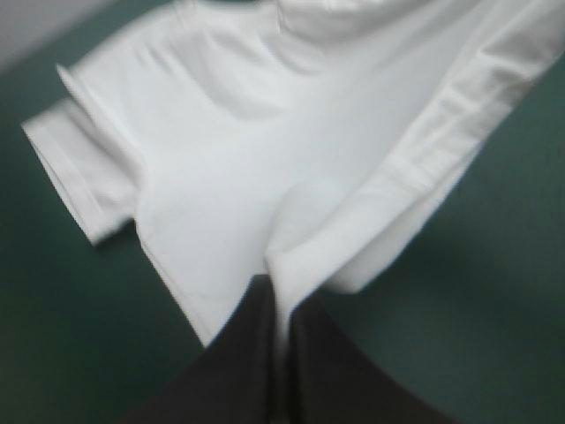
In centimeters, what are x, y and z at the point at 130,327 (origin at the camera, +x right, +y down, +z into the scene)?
(-14.7, 13.6, 43.6)

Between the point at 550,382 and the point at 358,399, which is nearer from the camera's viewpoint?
the point at 358,399

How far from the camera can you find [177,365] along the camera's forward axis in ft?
1.361

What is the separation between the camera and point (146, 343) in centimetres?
42.8

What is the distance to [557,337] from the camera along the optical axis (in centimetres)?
40.7

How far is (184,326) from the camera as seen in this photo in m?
0.431

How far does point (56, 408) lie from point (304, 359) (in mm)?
431

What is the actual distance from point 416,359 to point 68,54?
0.562 meters

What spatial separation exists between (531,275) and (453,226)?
0.278ft

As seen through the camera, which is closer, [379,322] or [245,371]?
[245,371]

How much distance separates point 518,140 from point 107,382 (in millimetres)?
503

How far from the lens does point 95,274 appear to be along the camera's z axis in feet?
1.513

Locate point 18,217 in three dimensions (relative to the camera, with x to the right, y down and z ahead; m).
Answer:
(-0.291, 0.031, 0.494)

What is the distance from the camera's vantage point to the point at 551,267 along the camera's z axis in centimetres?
43.8

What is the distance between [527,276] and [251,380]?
17.57 inches

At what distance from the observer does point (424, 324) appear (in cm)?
42.0

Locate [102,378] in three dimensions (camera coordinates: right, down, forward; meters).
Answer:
(-0.167, 0.179, 0.418)

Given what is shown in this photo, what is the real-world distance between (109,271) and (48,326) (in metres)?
0.077

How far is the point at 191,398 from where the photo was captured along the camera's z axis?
6.4 centimetres

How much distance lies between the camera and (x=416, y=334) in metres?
0.417
